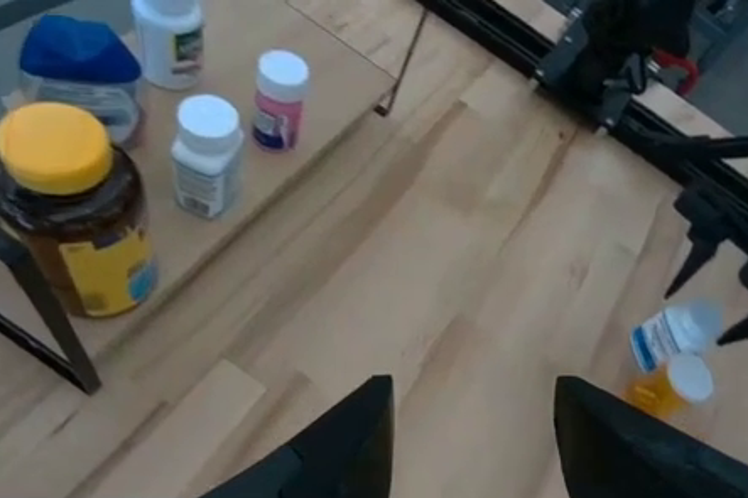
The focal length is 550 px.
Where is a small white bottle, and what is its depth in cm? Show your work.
Location: (206, 151)
Endpoints: (204, 216), (210, 95)
Size in the image = √((210 − 204)² + (216 − 95)²) = 121 px
Physical size ≈ 8.9 cm
Distance from the camera = focal length × physical size ÷ size in the image = 550 × 8.9 ÷ 121 = 40.5 cm
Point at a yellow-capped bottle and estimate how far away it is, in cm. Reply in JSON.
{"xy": [63, 184], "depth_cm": 26.4}
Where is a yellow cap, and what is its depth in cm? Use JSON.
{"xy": [51, 140], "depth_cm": 26.3}
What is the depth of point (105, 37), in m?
0.355
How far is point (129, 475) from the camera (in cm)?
36.5
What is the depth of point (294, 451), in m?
0.072
